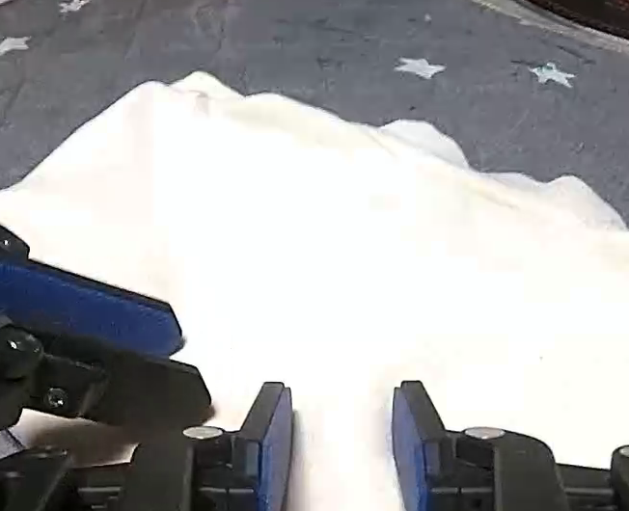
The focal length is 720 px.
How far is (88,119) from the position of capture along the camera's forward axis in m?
0.313

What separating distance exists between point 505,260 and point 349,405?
6.5 centimetres

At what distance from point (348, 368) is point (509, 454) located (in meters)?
0.090

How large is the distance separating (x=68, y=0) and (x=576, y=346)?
398 mm

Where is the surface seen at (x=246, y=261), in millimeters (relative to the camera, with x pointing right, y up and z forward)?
(-20, -2, 210)

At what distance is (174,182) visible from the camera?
23.7 centimetres

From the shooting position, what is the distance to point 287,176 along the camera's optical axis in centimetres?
23.3

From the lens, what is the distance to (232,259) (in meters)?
0.212

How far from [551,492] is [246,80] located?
0.284m

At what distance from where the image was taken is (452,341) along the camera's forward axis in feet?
0.609

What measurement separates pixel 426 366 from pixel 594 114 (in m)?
0.193

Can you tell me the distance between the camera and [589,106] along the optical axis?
12.55 inches

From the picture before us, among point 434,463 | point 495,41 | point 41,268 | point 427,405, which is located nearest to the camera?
point 434,463

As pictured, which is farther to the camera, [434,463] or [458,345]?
[458,345]

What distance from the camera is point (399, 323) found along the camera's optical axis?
0.628 ft

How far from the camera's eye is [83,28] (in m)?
0.398

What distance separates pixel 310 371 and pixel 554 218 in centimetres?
9.2

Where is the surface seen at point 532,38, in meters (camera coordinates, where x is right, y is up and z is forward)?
(0.123, 0.123, 0.380)

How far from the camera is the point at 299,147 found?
0.244 metres

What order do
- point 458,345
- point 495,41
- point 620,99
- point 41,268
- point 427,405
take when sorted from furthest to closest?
point 495,41 → point 620,99 → point 458,345 → point 41,268 → point 427,405

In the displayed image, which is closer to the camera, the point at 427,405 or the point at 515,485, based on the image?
the point at 515,485

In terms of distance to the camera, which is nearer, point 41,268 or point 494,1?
point 41,268

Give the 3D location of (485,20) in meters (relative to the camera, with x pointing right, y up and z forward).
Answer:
(0.100, 0.137, 0.397)
